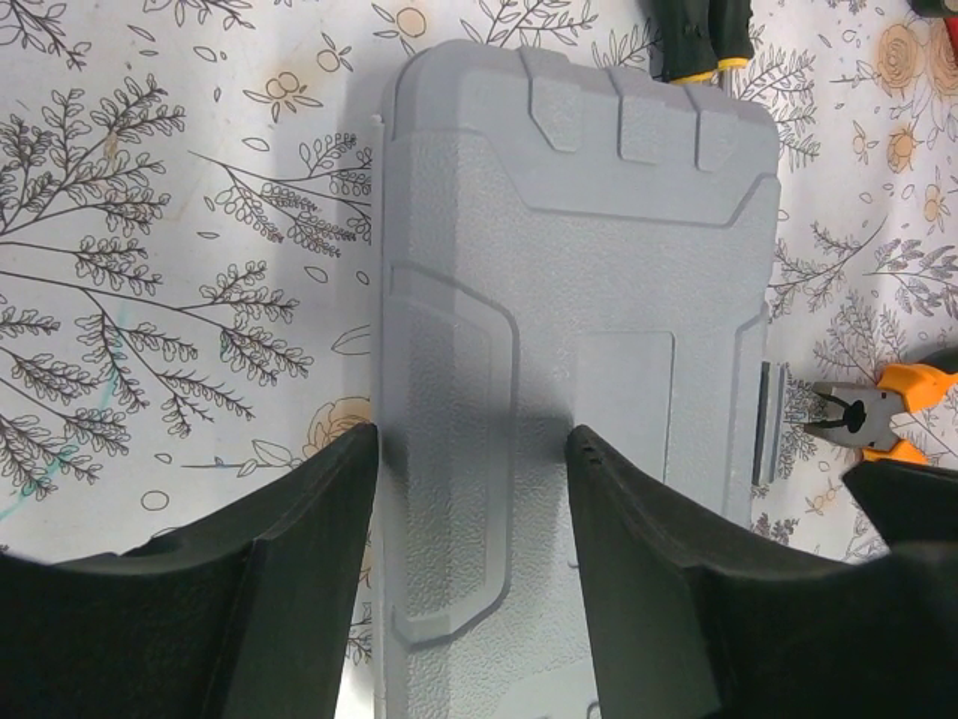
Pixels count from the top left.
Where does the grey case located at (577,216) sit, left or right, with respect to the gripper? right
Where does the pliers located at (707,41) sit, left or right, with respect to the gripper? right
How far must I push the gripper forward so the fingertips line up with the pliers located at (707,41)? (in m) 0.128m
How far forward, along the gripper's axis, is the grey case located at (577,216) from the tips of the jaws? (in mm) 35mm
